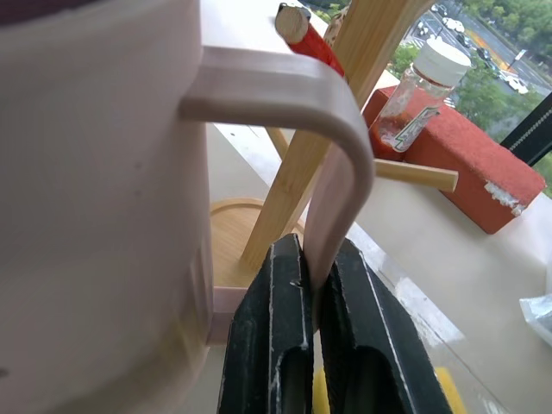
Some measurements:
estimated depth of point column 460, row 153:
38 cm
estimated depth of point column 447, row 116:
43 cm
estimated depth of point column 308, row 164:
19 cm
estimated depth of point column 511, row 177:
38 cm
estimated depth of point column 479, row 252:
35 cm
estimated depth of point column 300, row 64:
6 cm
